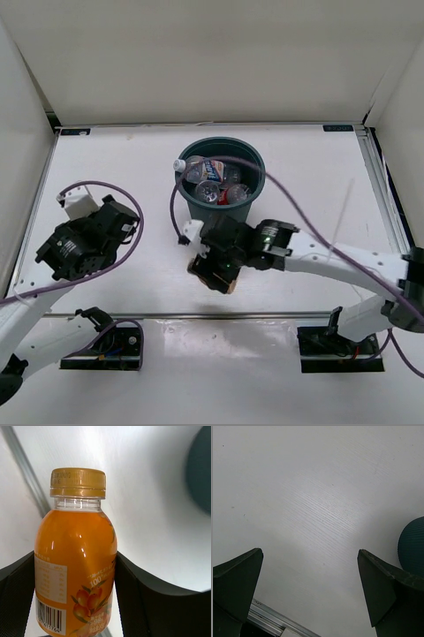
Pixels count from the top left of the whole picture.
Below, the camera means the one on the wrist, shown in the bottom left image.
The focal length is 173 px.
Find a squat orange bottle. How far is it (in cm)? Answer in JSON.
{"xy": [74, 562], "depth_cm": 10.4}
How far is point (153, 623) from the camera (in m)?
0.07
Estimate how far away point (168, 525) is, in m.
0.29
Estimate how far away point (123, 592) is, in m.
0.11
